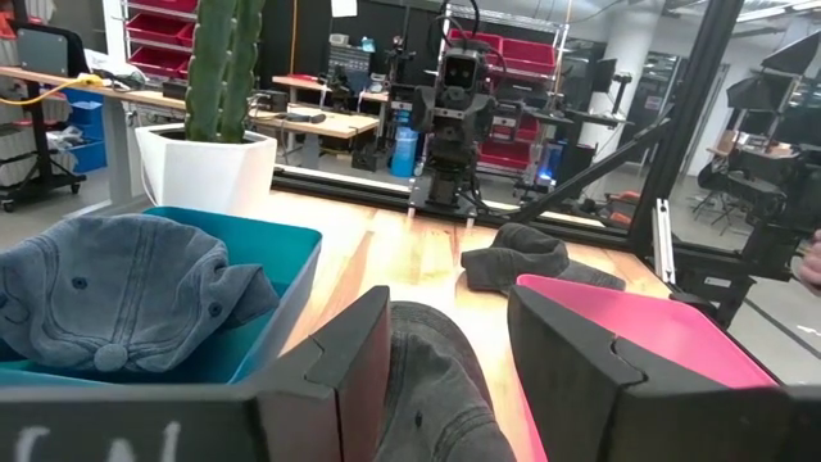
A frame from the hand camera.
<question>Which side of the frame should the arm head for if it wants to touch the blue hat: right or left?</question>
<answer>Left.</answer>
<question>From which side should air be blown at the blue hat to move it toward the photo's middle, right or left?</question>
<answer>Left.</answer>
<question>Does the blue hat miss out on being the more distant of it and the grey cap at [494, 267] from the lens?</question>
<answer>Yes.</answer>
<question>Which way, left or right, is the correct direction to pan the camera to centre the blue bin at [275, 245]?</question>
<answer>Left.</answer>
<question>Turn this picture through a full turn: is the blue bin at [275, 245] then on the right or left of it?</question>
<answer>Left.</answer>
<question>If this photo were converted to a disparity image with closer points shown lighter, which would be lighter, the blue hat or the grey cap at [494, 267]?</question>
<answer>The blue hat.</answer>
